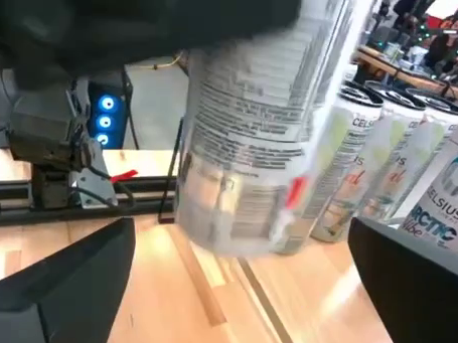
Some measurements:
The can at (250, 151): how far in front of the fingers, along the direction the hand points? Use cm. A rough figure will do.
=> 2
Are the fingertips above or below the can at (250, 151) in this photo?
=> below
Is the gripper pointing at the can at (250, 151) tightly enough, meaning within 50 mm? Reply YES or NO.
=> YES
